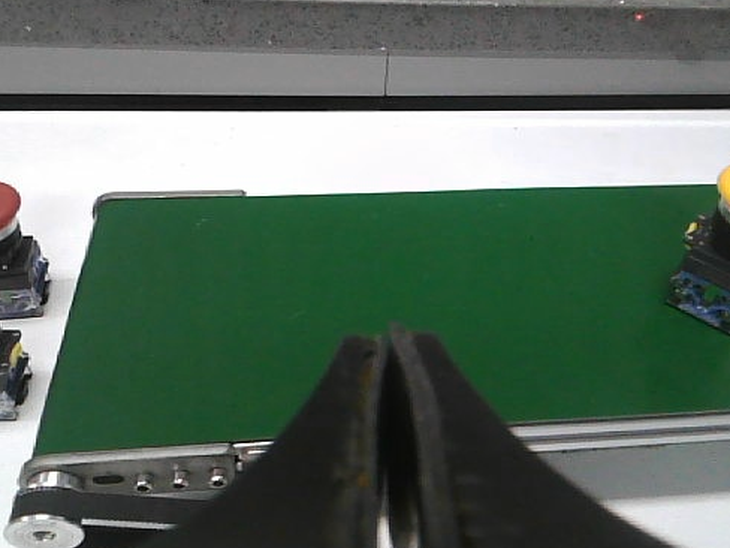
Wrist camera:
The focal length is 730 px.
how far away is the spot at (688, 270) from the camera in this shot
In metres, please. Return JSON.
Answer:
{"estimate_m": 0.341}
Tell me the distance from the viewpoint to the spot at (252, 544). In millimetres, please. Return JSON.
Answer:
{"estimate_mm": 64}
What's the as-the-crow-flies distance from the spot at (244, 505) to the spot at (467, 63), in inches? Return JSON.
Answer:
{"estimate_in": 21.1}
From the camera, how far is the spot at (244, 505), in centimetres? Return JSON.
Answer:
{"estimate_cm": 7.1}
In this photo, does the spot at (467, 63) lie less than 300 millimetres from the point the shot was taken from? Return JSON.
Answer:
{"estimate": false}
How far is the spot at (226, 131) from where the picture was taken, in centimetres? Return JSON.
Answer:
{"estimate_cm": 55.4}
